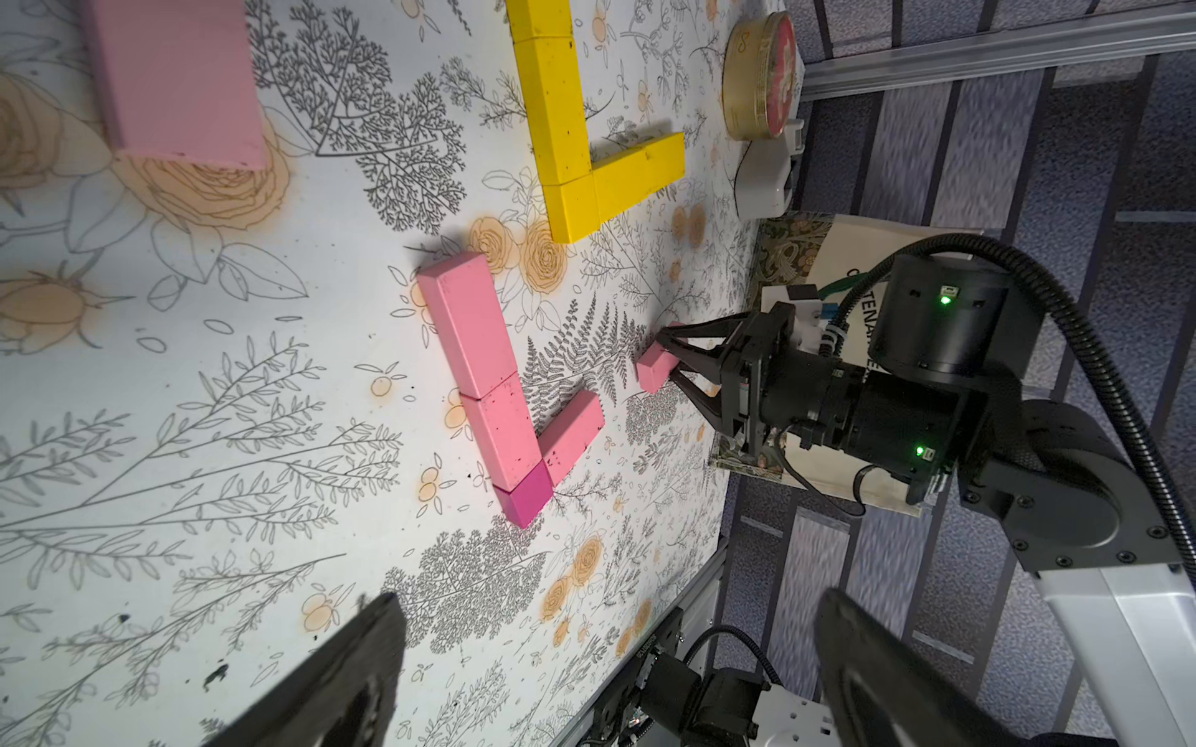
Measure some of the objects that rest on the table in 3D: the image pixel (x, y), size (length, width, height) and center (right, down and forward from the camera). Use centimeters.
- yellow block: [548, 67]; [5.9, 3.0, 1.6]; [-2.5, -12.5, 21.7] cm

